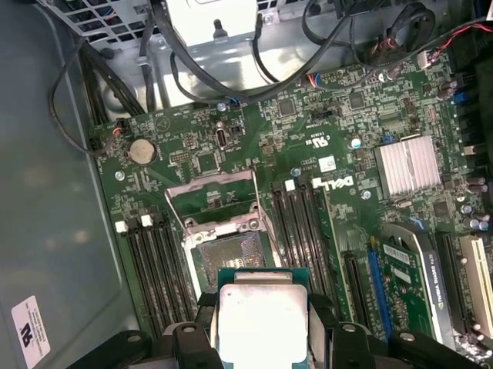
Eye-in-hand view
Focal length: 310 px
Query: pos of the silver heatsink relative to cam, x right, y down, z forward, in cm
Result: (13.3, -1.7, 24.8)
